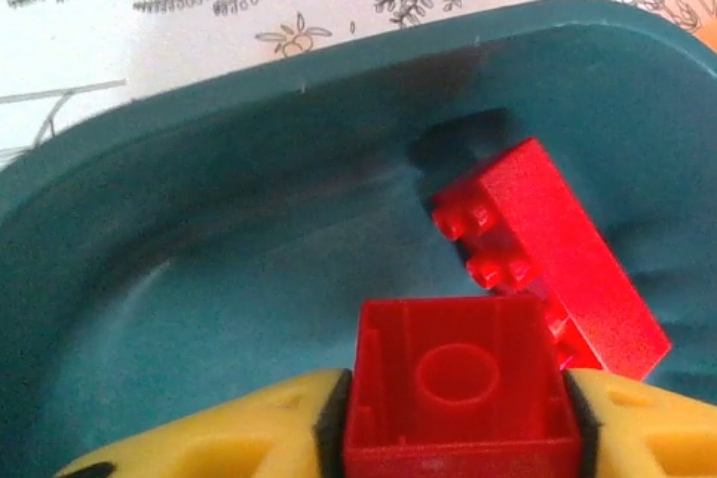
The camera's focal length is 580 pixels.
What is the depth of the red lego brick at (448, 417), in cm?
8.0
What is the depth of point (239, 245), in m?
0.138
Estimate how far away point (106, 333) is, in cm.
12.1
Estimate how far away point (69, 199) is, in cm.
8.0
